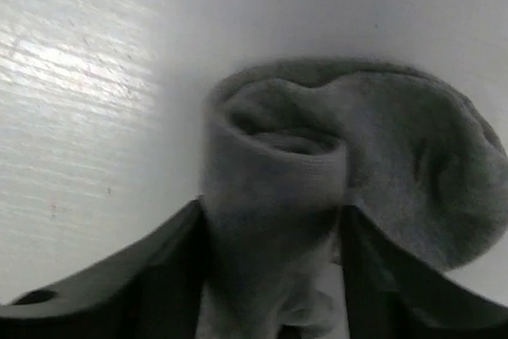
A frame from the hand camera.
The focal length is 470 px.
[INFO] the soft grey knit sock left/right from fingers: right: 0.01 meters
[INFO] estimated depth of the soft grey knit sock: 0.15 meters
